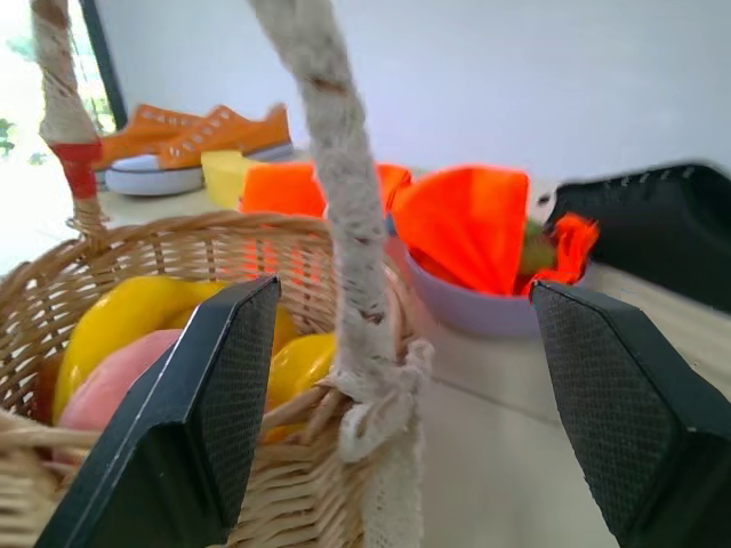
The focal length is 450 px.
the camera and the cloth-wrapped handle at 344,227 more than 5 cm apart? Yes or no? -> Yes.
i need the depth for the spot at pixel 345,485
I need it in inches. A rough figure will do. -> Approx. 6 in.
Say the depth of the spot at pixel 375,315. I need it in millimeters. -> Approx. 124 mm.
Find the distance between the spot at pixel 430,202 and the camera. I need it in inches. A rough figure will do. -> Approx. 13 in.
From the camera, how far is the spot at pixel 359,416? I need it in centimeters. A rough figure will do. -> Approx. 13 cm.
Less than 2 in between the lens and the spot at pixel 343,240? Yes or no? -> No.
